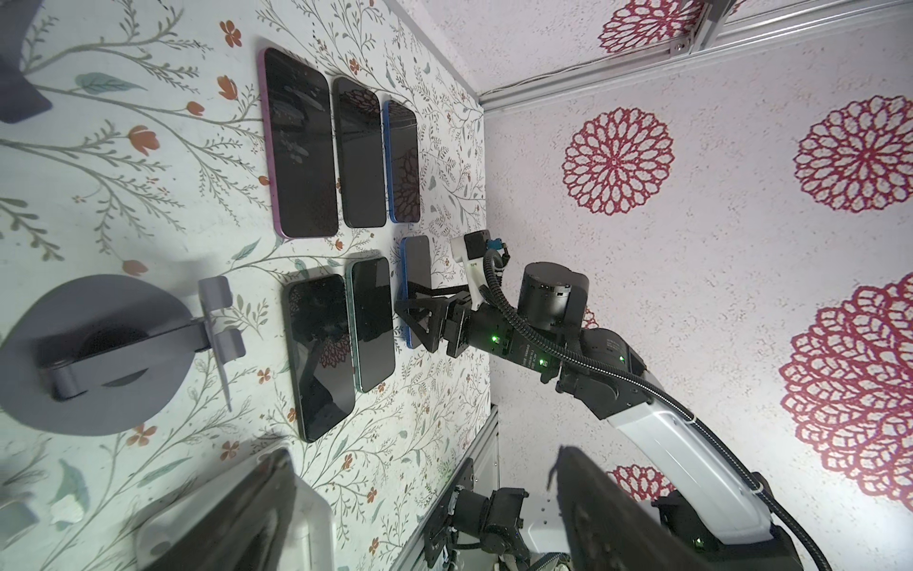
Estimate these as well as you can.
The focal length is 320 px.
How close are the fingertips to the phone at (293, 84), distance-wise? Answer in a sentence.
The distance separating the phone at (293, 84) from the fingertips is 308 millimeters.
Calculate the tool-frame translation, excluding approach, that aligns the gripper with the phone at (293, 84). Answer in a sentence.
Aligning the claw with the phone at (293, 84) in the tool frame takes 115 millimeters to the left and 108 millimeters up.
